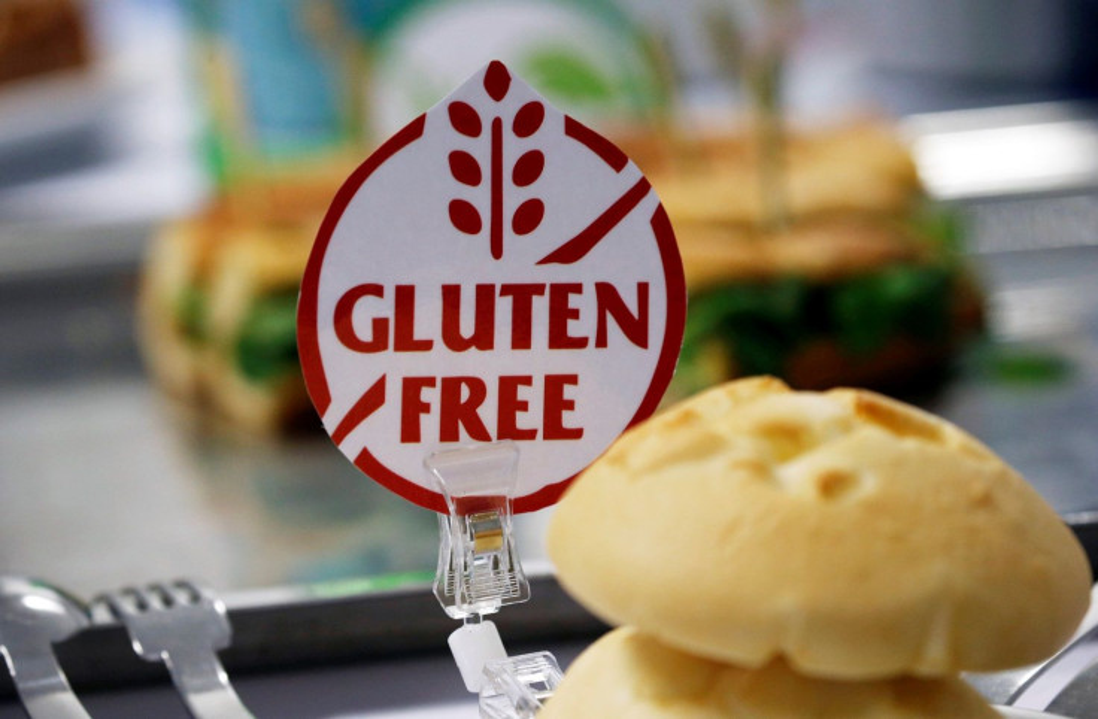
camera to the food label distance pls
around 17.6 inches
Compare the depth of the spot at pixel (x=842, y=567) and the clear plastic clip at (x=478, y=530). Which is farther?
the clear plastic clip at (x=478, y=530)
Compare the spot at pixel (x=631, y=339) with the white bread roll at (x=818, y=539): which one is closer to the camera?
the white bread roll at (x=818, y=539)
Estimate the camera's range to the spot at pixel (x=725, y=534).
around 14.6 inches
